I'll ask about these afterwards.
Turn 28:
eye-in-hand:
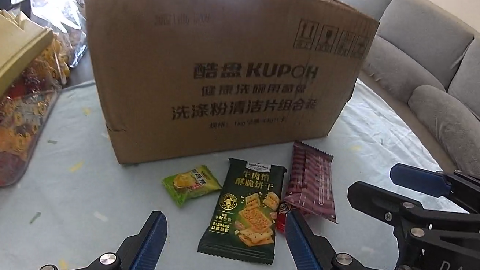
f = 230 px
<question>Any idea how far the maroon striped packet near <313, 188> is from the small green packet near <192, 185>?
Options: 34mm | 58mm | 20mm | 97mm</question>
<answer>97mm</answer>
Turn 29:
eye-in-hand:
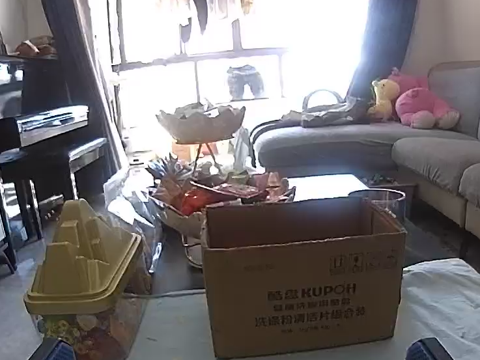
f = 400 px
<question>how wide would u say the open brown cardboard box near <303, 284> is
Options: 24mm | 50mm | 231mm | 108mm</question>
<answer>231mm</answer>
